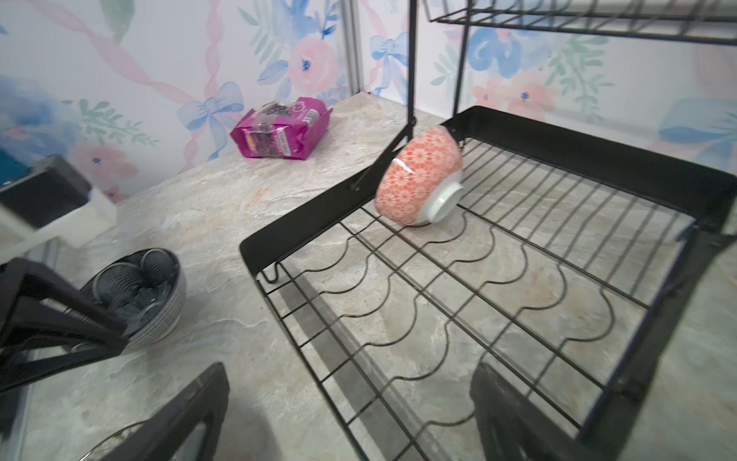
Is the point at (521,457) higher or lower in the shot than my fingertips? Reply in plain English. The point at (521,457) is lower in the shot.
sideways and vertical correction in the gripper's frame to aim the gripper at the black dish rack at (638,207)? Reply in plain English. Move the gripper 0.346 meters to the right and 0.028 meters down.
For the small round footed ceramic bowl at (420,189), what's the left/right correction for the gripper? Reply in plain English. About 0.069 meters to the right, I think.
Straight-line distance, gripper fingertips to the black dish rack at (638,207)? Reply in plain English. Roughly 0.417 meters.
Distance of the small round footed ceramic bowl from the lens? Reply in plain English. Its depth is about 0.268 meters.
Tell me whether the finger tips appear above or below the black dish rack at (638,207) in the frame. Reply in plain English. The finger tips appear below the black dish rack at (638,207) in the frame.
